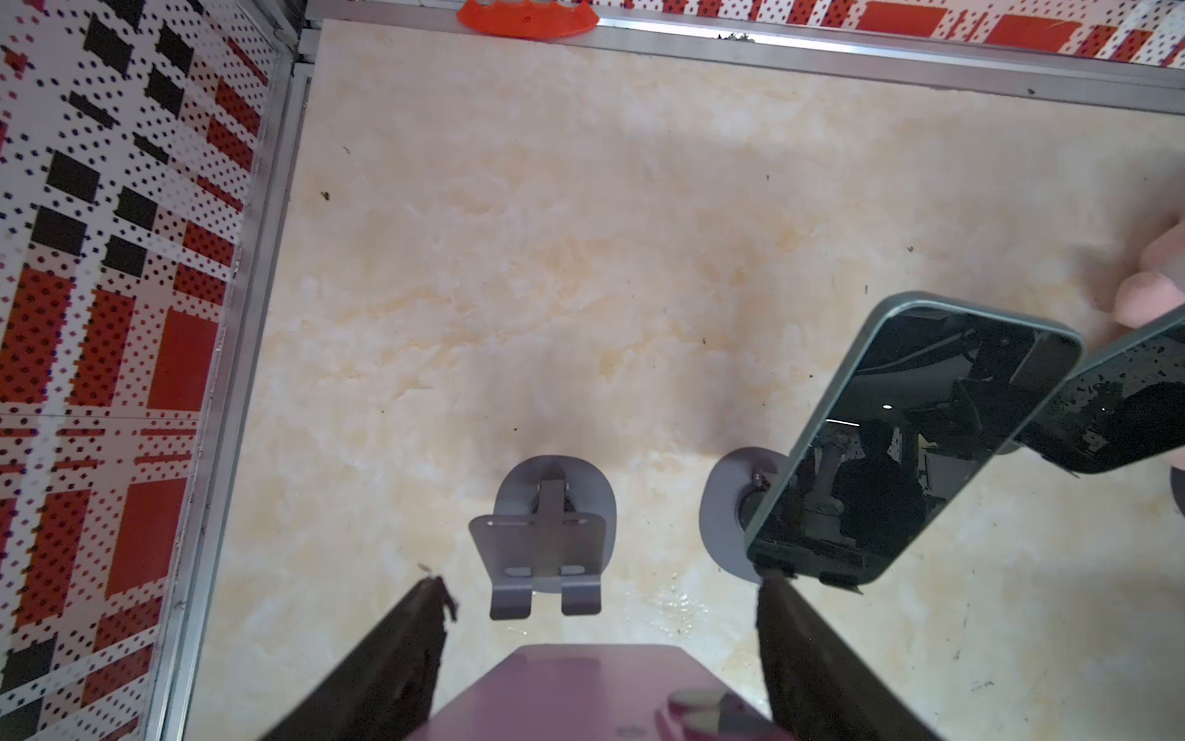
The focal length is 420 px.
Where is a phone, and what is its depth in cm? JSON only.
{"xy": [948, 372], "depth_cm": 14.9}
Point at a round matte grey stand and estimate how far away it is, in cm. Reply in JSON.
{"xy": [747, 464], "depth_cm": 29.3}
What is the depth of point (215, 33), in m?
0.316
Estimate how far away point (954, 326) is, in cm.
14.0
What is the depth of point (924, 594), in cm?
28.6
